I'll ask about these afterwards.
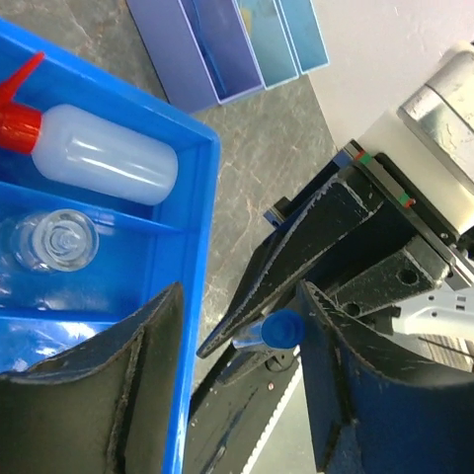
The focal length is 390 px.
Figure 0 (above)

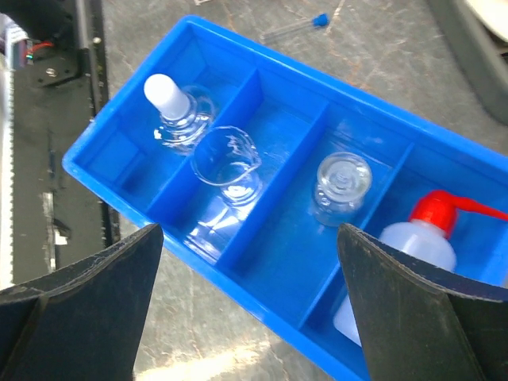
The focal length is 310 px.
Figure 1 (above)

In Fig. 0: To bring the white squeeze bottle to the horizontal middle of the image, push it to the right.
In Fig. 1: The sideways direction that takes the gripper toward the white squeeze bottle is right.
